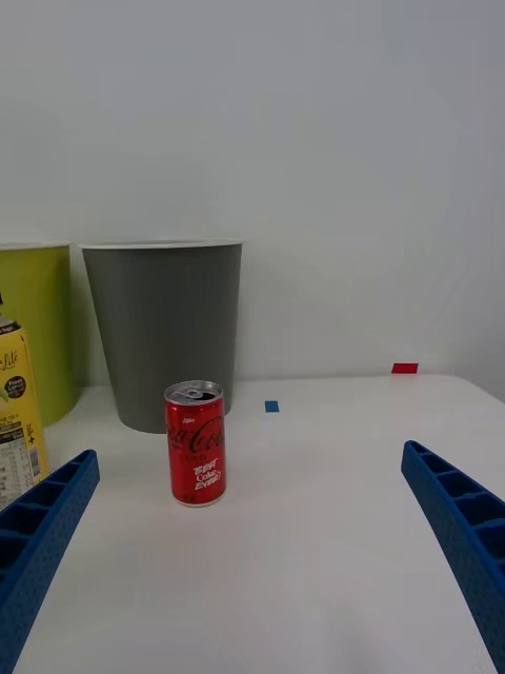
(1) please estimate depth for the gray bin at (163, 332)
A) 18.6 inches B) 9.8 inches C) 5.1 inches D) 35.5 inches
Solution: A)
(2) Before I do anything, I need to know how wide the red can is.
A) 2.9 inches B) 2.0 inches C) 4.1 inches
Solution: B)
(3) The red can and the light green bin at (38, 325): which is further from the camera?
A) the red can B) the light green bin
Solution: B)
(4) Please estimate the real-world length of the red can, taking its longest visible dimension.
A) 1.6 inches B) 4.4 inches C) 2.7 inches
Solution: B)
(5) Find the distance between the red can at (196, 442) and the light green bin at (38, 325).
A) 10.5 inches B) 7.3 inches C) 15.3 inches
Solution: A)
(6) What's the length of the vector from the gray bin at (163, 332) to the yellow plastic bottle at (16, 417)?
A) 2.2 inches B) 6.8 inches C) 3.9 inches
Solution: B)
